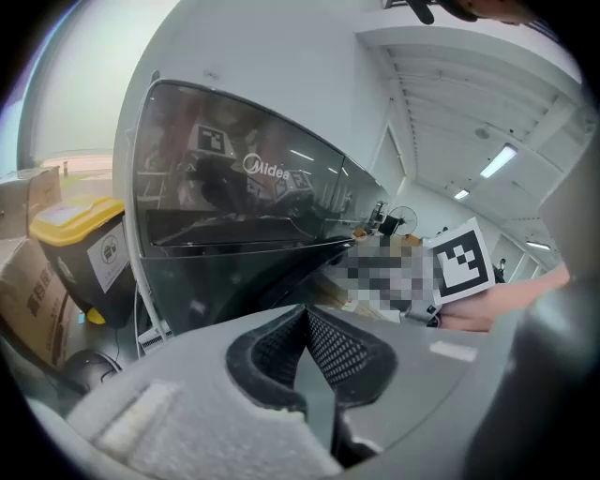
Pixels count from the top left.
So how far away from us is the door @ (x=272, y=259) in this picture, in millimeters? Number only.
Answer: 173
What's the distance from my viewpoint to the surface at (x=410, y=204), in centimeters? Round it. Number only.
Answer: 392
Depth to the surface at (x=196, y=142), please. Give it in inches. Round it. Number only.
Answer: 3
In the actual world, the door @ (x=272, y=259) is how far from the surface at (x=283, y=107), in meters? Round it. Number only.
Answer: 0.98
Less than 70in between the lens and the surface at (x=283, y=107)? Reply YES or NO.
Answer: YES
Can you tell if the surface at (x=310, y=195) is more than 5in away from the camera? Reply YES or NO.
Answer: YES
